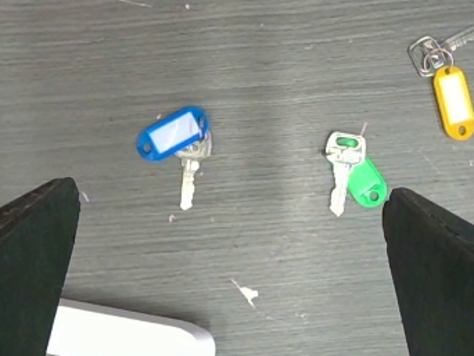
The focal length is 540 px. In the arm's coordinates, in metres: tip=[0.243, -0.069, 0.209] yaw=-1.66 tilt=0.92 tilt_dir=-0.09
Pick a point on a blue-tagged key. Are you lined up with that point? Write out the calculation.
Blue-tagged key: pixel (186, 128)
Going straight down, the gripper lands at: (230, 170)
Error right in the image ≈ -0.027 m
Error up in the image ≈ 0.027 m
Image right, in the arm's axes = (cos(yaw), sin(yaw)) = (cos(-1.66), sin(-1.66)) = (-0.089, -0.996)
Image up, in the arm's axes = (-sin(yaw), cos(yaw)) = (0.996, -0.089)
Move = error right × image right + error up × image up = -0.027 × (-0.089, -0.996) + 0.027 × (0.996, -0.089) = (0.029, 0.024) m
Target = tip + move = (0.243, -0.069) + (0.029, 0.024) = (0.272, -0.045) m
Length of the move = √(0.029² + 0.024²) = 0.038 m
Lined up (within 0.02 m)? 0.038 ≥ 0.02, so no
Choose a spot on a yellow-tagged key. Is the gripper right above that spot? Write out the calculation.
Yellow-tagged key: pixel (451, 86)
Going straight down, the gripper lands at: (230, 170)
Error right in the image ≈ 0.140 m
Error up in the image ≈ 0.055 m
Image right, in the arm's axes = (cos(yaw), sin(yaw)) = (cos(-1.66), sin(-1.66)) = (-0.089, -0.996)
Image up, in the arm's axes = (-sin(yaw), cos(yaw)) = (0.996, -0.089)
Move = error right × image right + error up × image up = 0.140 × (-0.089, -0.996) + 0.055 × (0.996, -0.089) = (0.042, -0.144) m
Target = tip + move = (0.243, -0.069) + (0.042, -0.144) = (0.285, -0.213) m
Length of the move = √(0.042² + (-0.144)²) = 0.150 m
Lined up (within 0.02 m)? 0.150 ≥ 0.02, so no
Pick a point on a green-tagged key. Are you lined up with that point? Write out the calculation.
Green-tagged key: pixel (367, 184)
Going straight down, the gripper lands at: (230, 170)
Error right in the image ≈ 0.088 m
Error up in the image ≈ -0.008 m
Image right, in the arm's axes = (cos(yaw), sin(yaw)) = (cos(-1.66), sin(-1.66)) = (-0.089, -0.996)
Image up, in the arm's axes = (-sin(yaw), cos(yaw)) = (0.996, -0.089)
Move = error right × image right + error up × image up = 0.088 × (-0.089, -0.996) + (-0.008) × (0.996, -0.089) = (-0.016, -0.087) m
Target = tip + move = (0.243, -0.069) + (-0.016, -0.087) = (0.227, -0.156) m
Length of the move = √((-0.016)² + (-0.087)²) = 0.088 m
Lined up (within 0.02 m)? 0.088 ≥ 0.02, so no
